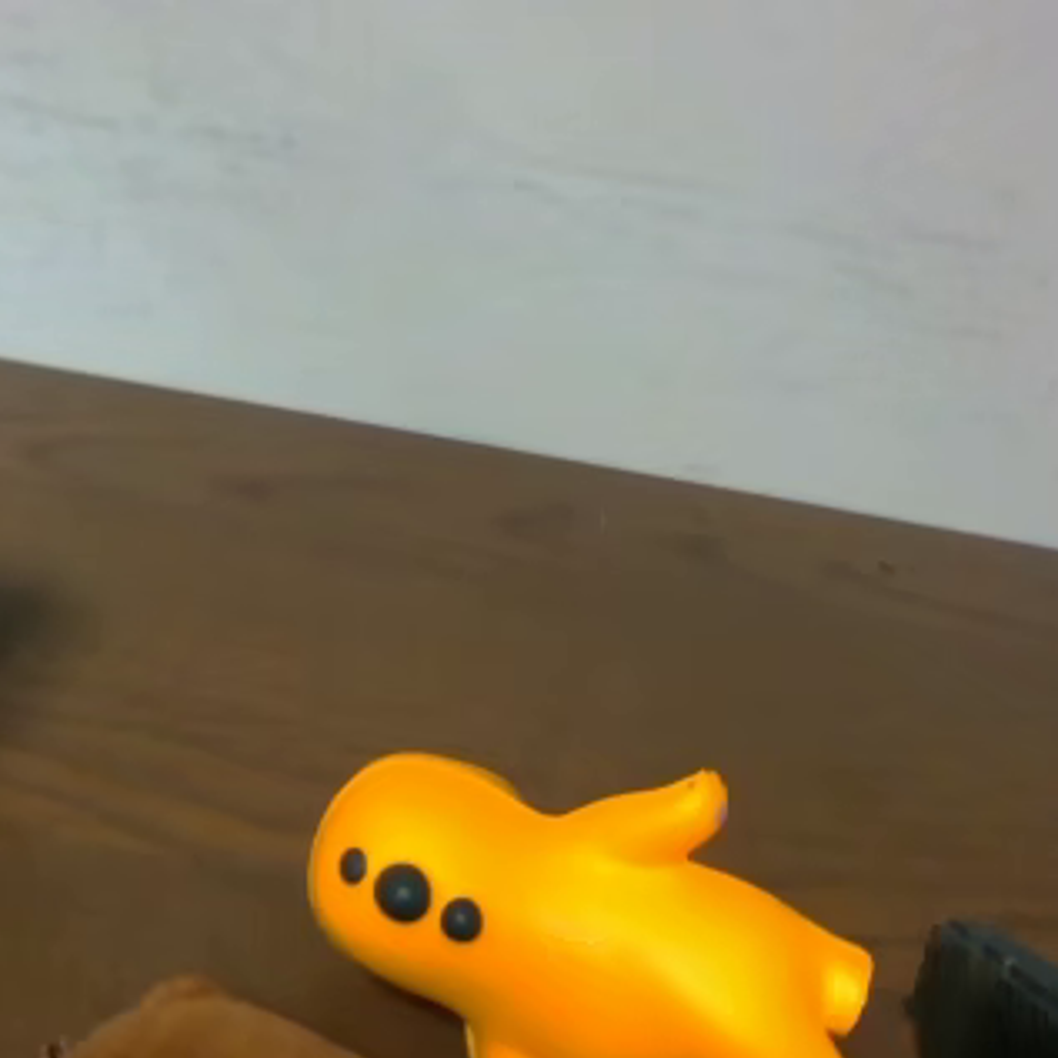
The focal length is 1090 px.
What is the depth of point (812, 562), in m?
0.550
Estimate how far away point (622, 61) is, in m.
0.510
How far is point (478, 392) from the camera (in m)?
0.606
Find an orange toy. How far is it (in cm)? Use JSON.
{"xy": [655, 996], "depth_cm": 23.5}
